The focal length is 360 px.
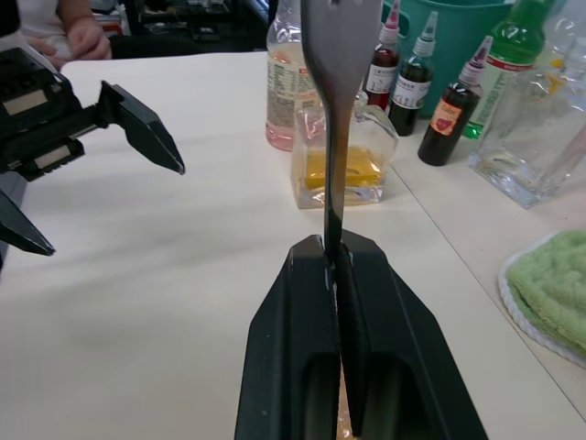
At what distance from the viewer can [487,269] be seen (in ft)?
1.09

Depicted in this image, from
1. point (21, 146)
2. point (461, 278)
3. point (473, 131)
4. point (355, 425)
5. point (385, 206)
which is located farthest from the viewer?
point (473, 131)

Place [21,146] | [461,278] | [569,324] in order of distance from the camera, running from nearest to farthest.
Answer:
[21,146]
[569,324]
[461,278]

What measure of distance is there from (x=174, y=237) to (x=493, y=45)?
0.41m

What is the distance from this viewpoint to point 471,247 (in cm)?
35.1

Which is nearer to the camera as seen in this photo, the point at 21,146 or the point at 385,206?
the point at 21,146

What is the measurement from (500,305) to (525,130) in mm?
199

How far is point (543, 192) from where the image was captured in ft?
1.30

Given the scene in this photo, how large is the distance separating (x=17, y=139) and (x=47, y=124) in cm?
1.7

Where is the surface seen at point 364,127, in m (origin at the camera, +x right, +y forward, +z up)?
(0.067, 0.335, 0.081)

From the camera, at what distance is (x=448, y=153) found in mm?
428

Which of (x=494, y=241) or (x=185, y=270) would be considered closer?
(x=185, y=270)

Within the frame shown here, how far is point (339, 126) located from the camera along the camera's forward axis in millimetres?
77

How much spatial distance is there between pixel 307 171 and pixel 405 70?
191 millimetres

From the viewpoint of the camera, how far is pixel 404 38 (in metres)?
0.43

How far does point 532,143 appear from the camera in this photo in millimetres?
382

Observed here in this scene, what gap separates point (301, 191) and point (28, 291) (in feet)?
0.80

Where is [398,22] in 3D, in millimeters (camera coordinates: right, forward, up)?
(126, 424, 228)

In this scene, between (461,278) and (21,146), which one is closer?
(21,146)

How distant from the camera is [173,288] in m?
0.29

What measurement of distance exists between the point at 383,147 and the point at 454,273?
0.13 m

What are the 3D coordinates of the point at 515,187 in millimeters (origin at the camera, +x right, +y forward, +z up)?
(252, 404, 31)

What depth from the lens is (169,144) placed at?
8.20 inches
